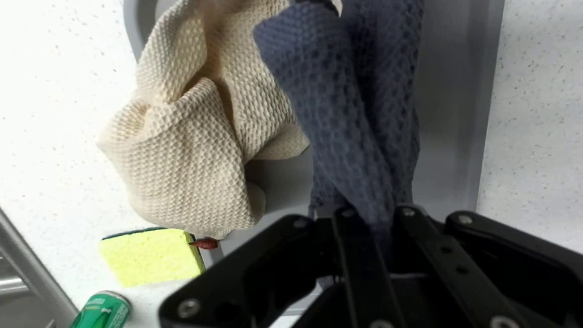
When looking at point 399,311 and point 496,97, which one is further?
point 496,97

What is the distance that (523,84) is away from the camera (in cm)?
30.3

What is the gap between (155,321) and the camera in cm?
7.9

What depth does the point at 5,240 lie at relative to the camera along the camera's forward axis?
0.42 metres

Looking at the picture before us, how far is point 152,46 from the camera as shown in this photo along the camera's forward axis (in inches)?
9.06

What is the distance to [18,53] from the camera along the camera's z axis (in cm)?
31.7

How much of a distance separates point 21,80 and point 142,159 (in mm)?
183

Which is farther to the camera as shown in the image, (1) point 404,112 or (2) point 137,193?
(2) point 137,193

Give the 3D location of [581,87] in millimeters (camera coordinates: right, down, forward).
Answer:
(254, -67, 301)

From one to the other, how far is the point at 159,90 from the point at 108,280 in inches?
12.58

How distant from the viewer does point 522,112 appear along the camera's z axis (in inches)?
12.35

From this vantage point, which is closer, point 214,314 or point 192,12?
point 214,314

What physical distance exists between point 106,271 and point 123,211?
10.3 centimetres

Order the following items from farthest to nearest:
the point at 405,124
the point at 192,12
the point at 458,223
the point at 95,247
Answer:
the point at 95,247 > the point at 192,12 > the point at 405,124 > the point at 458,223

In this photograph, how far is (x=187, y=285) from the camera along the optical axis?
9.3 centimetres

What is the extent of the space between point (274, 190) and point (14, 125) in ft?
0.88

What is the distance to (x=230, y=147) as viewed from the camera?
0.881 ft

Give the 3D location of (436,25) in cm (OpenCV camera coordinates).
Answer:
(12.0, -11.5, 28.6)

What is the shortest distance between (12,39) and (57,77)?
45 mm

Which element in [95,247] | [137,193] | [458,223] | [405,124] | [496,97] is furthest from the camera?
[95,247]

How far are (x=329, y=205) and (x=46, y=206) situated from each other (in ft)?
1.28

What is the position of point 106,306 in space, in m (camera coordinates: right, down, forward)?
(-0.232, 0.179, 0.437)

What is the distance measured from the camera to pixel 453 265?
0.09 meters
